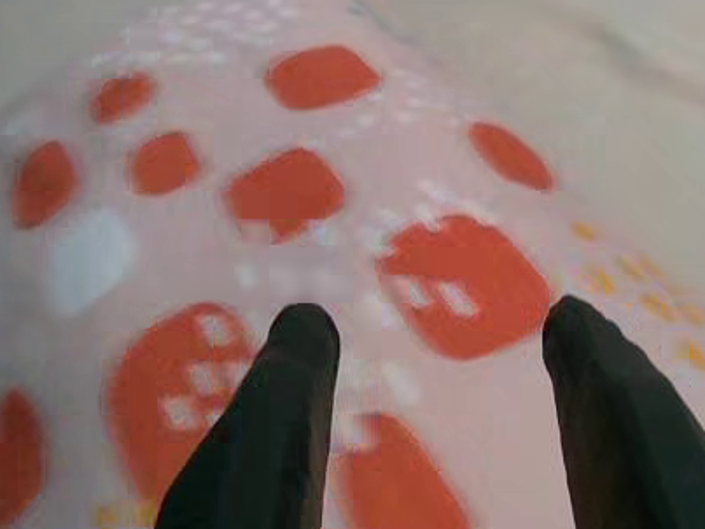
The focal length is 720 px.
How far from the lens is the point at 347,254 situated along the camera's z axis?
311 millimetres

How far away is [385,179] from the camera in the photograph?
336mm

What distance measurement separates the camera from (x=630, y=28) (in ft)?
1.954

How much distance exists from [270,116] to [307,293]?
0.120 m

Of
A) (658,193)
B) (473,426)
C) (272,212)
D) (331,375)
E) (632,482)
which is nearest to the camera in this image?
(632,482)

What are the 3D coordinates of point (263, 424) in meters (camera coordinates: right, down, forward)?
(-0.009, 0.016, 0.075)

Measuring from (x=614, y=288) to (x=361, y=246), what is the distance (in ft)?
0.361

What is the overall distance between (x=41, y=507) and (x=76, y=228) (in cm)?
13.2

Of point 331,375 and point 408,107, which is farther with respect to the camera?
point 408,107

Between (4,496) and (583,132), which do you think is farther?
(583,132)

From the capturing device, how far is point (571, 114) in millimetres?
539

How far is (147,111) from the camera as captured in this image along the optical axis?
39.3 cm

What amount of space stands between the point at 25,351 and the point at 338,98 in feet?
0.643

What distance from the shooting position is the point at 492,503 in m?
0.246

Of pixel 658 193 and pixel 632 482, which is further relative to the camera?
pixel 658 193

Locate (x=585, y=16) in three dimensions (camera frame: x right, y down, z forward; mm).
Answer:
(210, -224, 613)

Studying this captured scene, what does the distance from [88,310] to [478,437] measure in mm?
179

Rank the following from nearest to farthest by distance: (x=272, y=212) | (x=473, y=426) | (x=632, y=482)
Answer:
(x=632, y=482), (x=473, y=426), (x=272, y=212)

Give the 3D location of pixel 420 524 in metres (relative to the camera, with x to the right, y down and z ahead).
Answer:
(0.023, 0.087, 0.243)

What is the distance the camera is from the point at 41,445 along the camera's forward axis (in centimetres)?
29.3

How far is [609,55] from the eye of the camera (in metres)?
0.575

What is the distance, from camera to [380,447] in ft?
0.838

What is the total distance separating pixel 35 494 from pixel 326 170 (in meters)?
0.184
